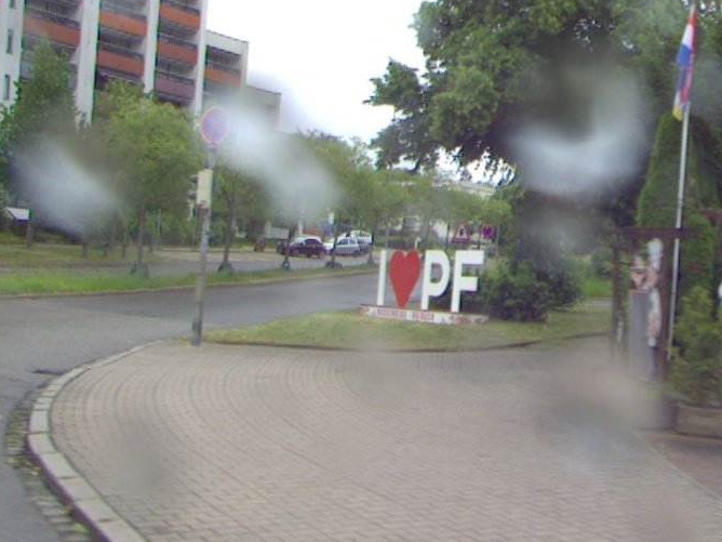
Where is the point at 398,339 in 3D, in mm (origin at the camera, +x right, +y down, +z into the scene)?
(752, 1254, 20241)

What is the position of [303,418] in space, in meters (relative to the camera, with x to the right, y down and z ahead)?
(-0.56, 1.45, 11.01)

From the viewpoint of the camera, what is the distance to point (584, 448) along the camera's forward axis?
31.8 feet

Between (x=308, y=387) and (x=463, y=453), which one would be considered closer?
(x=463, y=453)

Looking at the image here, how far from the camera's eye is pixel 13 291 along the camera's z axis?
95.2 feet

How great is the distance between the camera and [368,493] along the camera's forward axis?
24.4 feet

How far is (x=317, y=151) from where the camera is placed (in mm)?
50954

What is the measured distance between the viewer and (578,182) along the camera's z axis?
96.2 ft

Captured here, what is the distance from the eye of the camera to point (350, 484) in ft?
25.6

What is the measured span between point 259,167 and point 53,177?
405 inches

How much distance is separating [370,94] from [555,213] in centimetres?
653

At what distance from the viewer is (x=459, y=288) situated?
2538 centimetres

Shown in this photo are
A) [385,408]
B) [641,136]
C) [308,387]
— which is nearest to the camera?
[385,408]

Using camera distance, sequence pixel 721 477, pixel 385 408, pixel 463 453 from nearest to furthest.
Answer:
pixel 721 477, pixel 463 453, pixel 385 408

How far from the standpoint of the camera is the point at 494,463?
866 centimetres

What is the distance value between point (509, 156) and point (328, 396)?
2065 centimetres

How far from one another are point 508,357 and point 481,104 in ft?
35.5

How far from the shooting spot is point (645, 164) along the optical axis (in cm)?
2026

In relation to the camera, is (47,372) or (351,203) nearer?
(47,372)

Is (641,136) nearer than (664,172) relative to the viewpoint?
No

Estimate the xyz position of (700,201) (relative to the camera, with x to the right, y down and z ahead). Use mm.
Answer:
(6009, -1187, 18296)

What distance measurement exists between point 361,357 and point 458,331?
15.0 ft

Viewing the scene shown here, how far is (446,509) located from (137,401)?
5.52m
